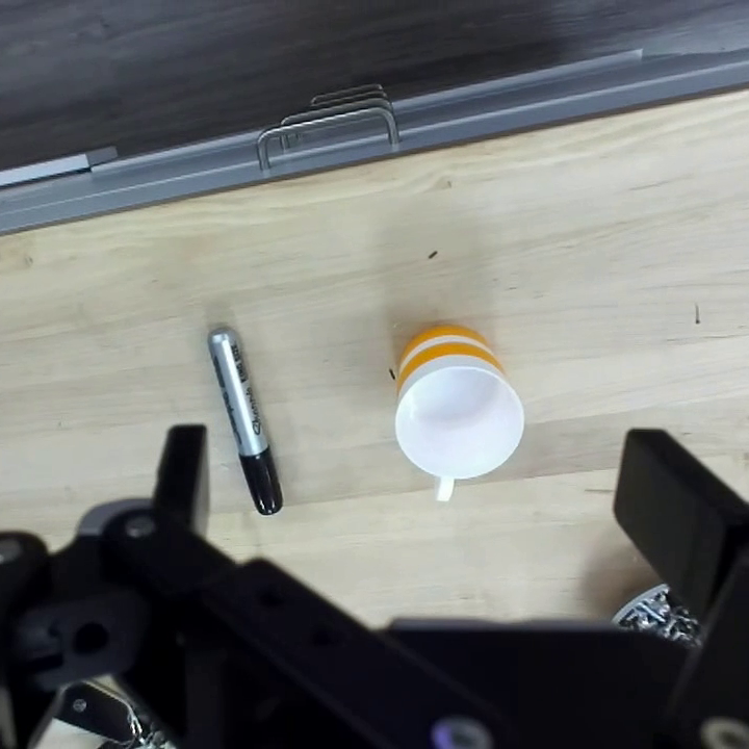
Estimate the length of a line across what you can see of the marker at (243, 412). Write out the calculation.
True size ≈ 14.3 cm
Edges: (219, 327), (272, 514)
Size in the image = √((272 - 219)² + (514 - 327)²) = 194 px
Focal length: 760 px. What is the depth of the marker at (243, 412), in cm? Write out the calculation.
Distance = focal length × true size / size in the image = 760 × 14.3 / 194 = 56.0 cm
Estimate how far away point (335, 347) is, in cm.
52.3
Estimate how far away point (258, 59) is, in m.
1.359
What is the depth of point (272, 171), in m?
0.519
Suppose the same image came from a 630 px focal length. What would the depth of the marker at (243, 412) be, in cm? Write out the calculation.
Distance = focal length × true size / size in the image = 630 × 14.3 / 194 = 46.4 cm
